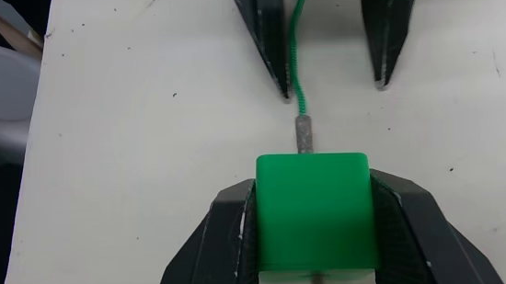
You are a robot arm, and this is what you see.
(1) the green block how wide
In cm, please. Answer in a sentence.
Solution: Side to side, the width of the green block is about 2.6 cm.
(2) What's the distance from my viewpoint to the green block (cm)? Answer in a sentence.
Solution: The photo places the green block at a depth of 8.4 cm.
